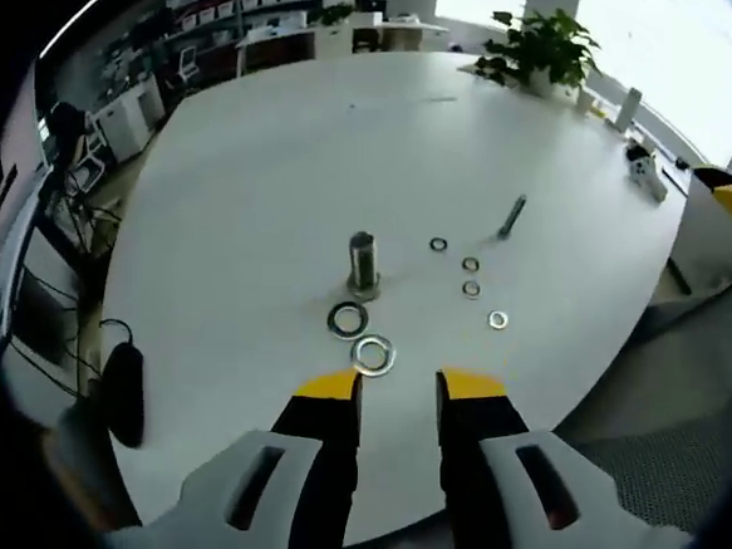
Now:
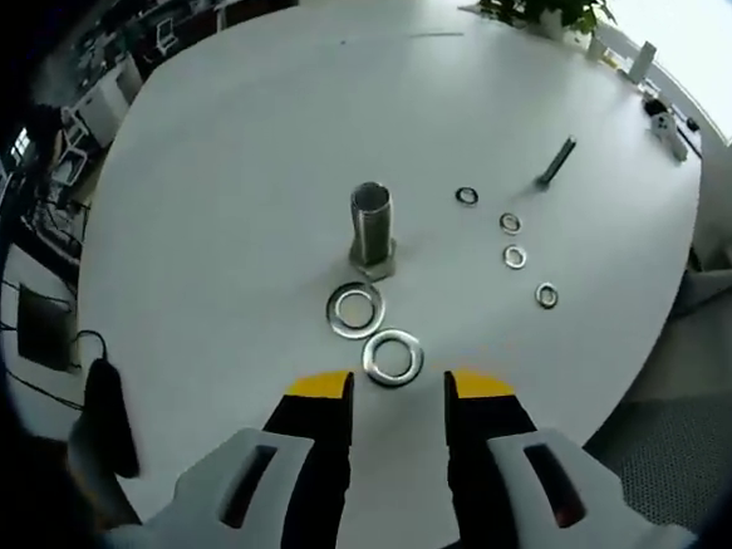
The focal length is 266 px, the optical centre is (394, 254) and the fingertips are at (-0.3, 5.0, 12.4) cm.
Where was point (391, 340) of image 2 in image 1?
[373, 343]
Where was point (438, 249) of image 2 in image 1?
[413, 282]
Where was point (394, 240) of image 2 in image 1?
[379, 273]
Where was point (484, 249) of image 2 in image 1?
[448, 283]
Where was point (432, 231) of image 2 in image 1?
[410, 269]
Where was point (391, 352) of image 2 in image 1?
[372, 351]
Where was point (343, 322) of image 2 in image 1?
[339, 328]
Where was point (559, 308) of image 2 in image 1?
[508, 330]
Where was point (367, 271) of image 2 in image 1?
[359, 294]
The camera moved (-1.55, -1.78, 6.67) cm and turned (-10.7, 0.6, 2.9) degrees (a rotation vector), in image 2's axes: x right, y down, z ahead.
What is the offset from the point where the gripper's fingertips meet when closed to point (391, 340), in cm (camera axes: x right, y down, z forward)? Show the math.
Same point in image 1: (373, 343)
Lens distortion: small
Corrected for the turn = (373, 343) rotated by (10.7, -0.6, -2.9) degrees = (374, 291)
Parallax in y = 291 − 340 = -49 px
Pixels from centre = 291 − 254 = 37 px
Depth = (focal length × move down − pixels from centre × move ahead) / parallax = (266 × (-1.78) − 37 × 6.67) / (-49) = (-473.48 − 246.79) / (-49) = -720.27 / (-49) = 14.7 cm
Right of the camera ≈ -0.2 cm
Down from the camera ≈ 4.9 cm
Offset = (right, down, depth) − fingertips = (-0.2, 4.9, 14.7) − (-0.3, 5.0, 12.4) = (0.1, -0.1, 2.3) cm
If I closed now, would that point be between the fingertips? no
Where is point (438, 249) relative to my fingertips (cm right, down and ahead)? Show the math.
Same point in image 1: (413, 282)
Lens distortion: small
Corrected for the turn = (413, 282) rotated by (10.7, -0.6, -2.9) degrees = (410, 231)
Parallax in x = 410 − 438 = -28 px
Pixels from centre = 410 − 394 = 16 px
Depth = (focal length × move right − pixels from centre × move ahead) / parallax = (266 × (-1.55) − 16 × 6.67) / (-28) = (-412.3 − 106.72) / (-28) = -519.02 / (-28) = 18.5 cm
Right of the camera = (x − centre x) × depth / focal length = (438 − 394) × 18.5 / 266 = 3.1 cm
Down from the camera = (y − centre y) × depth / focal length = (249 − 254) × 18.5 / 266 = -0.3 cm
Offset = (right, down, depth) − fingertips = (3.1, -0.3, 18.5) − (-0.3, 5.0, 12.4) = (3.4, -5.3, 6.1) cm
If I closed now, would that point be between the fingertips? no
